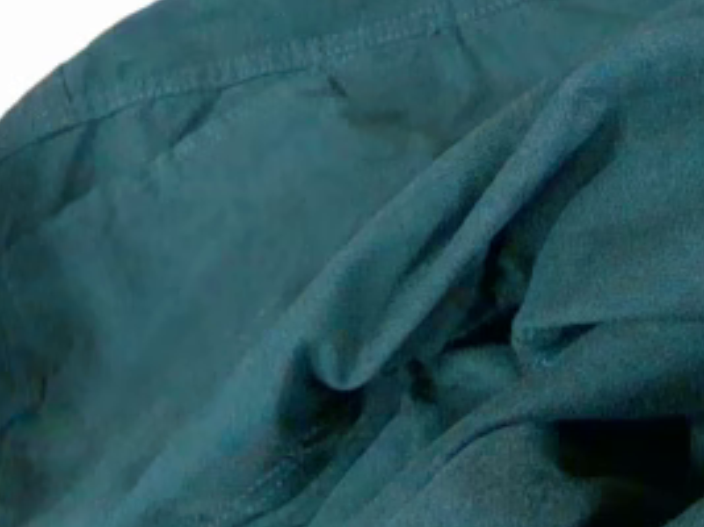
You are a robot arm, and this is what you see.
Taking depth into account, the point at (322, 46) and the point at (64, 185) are 5 inches apart.
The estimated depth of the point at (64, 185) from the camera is 14 inches.
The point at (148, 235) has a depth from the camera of 14 inches.
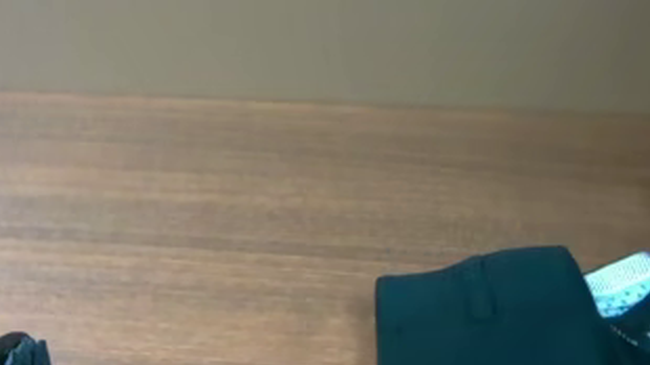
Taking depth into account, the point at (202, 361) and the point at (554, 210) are 10 inches apart.
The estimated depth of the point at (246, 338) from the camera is 15 inches.
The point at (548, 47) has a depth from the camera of 23 inches.
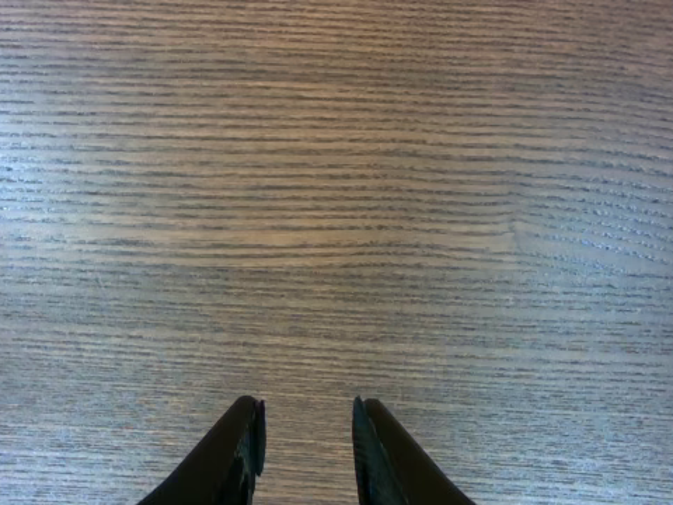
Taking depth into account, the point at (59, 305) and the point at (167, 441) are 2 inches apart.
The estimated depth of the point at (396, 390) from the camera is 5 inches.
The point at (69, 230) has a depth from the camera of 5 inches.
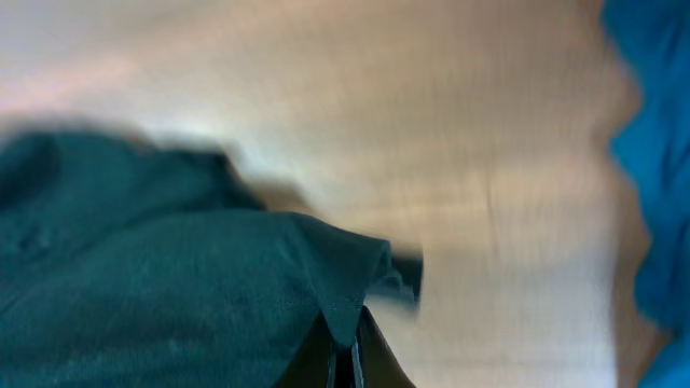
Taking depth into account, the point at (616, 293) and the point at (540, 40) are 10 inches apart.
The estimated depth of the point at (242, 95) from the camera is 18 inches.
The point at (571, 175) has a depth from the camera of 13 inches.
